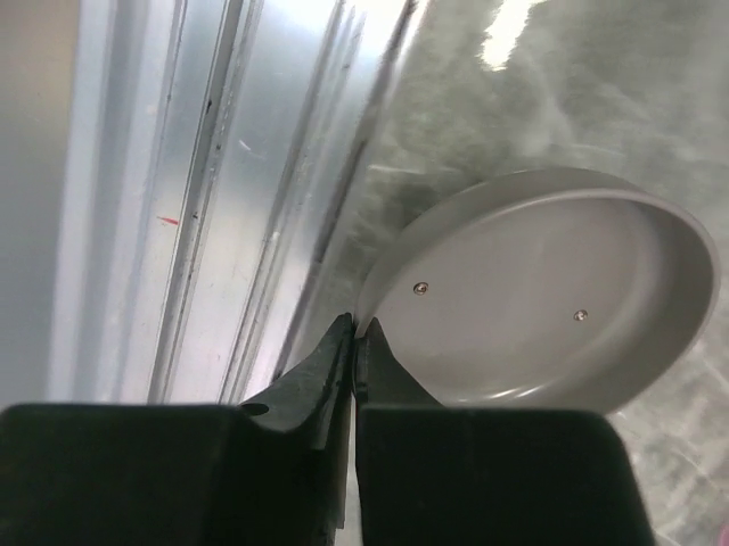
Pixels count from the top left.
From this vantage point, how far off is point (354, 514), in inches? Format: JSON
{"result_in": 3}
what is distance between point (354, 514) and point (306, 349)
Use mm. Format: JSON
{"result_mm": 119}
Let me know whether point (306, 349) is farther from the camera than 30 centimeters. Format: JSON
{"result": false}
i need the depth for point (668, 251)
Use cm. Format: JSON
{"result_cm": 14}
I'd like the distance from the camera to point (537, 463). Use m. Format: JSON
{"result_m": 0.03}
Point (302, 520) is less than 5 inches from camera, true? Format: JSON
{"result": true}
